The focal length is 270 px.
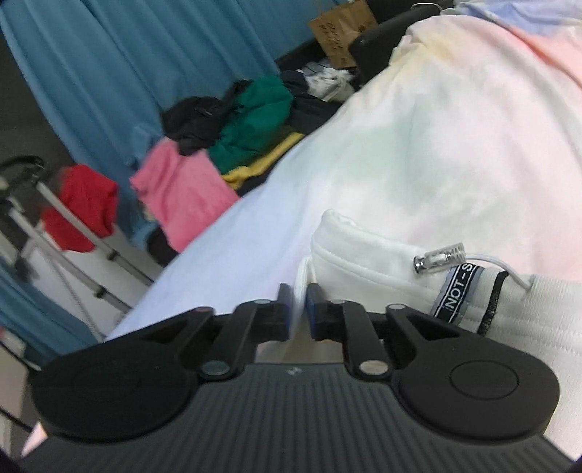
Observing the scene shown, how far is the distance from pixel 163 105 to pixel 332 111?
78.3 centimetres

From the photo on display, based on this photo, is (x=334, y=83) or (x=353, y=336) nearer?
(x=353, y=336)

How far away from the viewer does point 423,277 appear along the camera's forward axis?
0.363 feet

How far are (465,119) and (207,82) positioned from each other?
1209 millimetres

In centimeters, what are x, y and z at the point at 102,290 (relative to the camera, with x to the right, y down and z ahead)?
(-63.4, 17.6, 70.1)

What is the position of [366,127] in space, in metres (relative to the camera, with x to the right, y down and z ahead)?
(0.063, -0.097, 0.223)

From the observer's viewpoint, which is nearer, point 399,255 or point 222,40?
point 399,255

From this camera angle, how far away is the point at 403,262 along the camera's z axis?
11.7 centimetres

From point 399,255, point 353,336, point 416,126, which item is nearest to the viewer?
point 353,336

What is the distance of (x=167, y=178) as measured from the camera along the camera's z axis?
902 millimetres

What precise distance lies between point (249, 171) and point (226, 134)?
182mm

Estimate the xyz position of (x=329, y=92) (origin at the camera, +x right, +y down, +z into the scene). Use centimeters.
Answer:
(11.0, -48.6, 81.6)

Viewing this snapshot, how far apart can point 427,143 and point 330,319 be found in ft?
0.515

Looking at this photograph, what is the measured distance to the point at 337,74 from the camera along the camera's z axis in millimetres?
927

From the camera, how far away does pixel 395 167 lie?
18.4 cm

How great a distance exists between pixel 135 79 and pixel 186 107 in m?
0.304

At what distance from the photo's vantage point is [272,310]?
9.4 cm

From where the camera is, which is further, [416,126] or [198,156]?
[198,156]

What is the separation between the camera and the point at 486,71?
18.3 cm

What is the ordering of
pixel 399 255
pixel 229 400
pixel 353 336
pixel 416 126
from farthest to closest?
pixel 416 126 > pixel 399 255 > pixel 353 336 > pixel 229 400

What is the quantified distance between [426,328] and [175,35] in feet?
4.475

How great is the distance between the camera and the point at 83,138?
0.849 meters

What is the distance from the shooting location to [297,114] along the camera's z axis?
2.401ft
